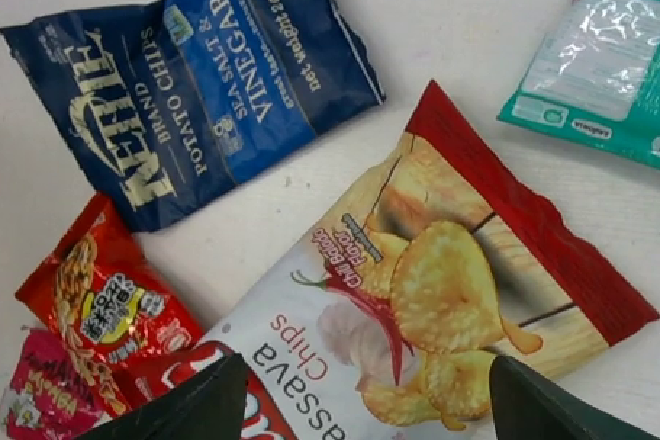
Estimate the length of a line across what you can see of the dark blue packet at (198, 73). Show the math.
True size ~ 19.3 cm
Edge pixels: (64, 137), (337, 8)
Size in the image = sqrt((337 - 64)**2 + (137 - 8)**2) = 302 px
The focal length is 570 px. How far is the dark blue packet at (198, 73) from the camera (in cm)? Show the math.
Distance = focal length * true size / size in the image = 570 * 19.3 / 302 = 36.4 cm
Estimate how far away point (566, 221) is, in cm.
33.4
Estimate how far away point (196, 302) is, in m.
0.406
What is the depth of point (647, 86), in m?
0.292
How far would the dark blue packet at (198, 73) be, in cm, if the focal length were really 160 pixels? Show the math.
Distance = focal length * true size / size in the image = 160 * 19.3 / 302 = 10.2 cm
